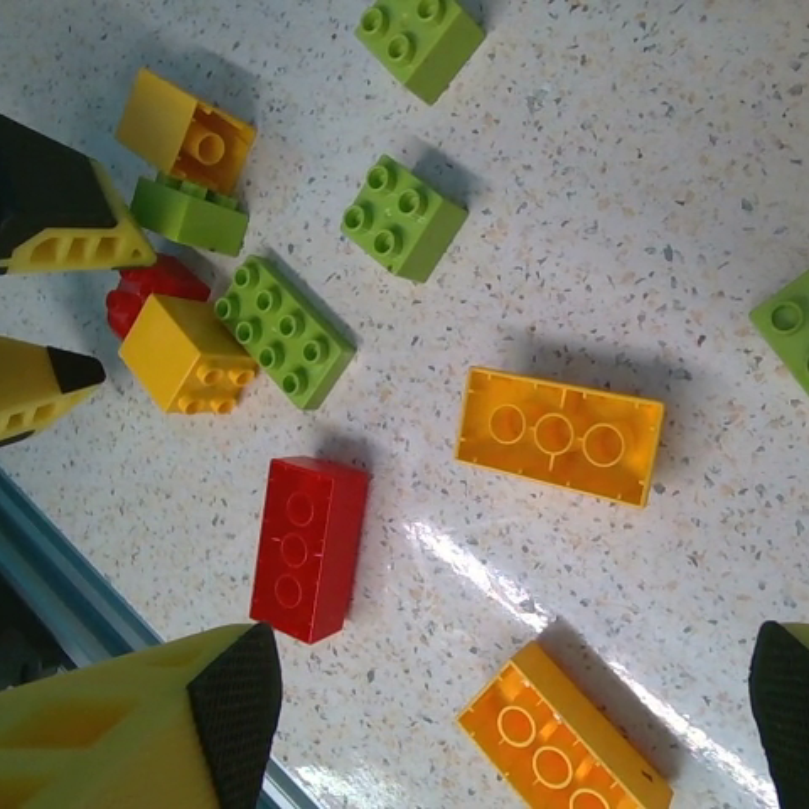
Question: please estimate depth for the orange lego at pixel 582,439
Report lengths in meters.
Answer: Approximately 0.201 meters.

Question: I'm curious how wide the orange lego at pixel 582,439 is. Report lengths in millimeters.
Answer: Looks like 31 millimeters.

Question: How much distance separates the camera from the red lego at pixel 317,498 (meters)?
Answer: The depth is 0.241 meters.

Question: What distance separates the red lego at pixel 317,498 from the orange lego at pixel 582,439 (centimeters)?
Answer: Just about 10.3 centimeters.

